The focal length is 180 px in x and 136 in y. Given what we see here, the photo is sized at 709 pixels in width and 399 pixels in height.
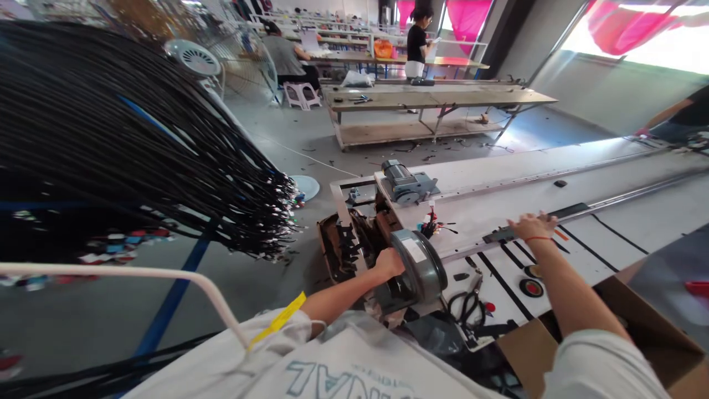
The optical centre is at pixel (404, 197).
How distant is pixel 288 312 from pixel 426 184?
611 millimetres

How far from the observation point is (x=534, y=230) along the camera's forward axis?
17.24 inches

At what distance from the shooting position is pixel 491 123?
2.846 meters

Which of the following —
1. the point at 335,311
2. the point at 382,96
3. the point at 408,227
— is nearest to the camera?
the point at 335,311

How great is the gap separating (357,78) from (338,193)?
1.674 metres

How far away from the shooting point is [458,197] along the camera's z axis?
751mm

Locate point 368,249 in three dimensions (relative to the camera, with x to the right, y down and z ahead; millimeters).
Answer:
(-190, 362, 919)

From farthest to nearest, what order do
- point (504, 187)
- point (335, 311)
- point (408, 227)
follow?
point (504, 187)
point (408, 227)
point (335, 311)

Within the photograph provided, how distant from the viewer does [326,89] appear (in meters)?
1.587

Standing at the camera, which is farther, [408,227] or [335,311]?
[408,227]

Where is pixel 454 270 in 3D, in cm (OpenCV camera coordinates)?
(15.3, 29.7, 54.5)

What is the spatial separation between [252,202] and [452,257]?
3.442ft

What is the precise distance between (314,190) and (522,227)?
1.807m

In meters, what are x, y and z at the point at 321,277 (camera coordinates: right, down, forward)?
(-0.622, 0.787, 1.309)

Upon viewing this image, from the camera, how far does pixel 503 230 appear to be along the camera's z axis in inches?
22.42

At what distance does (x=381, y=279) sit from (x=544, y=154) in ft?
4.315

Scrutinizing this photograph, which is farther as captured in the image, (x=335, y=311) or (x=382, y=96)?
(x=382, y=96)

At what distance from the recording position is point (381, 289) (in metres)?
0.482

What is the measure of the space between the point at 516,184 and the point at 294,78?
363.9 centimetres

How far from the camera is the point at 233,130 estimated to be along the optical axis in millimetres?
841

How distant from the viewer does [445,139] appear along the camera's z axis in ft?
8.435

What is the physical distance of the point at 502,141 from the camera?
2722 millimetres
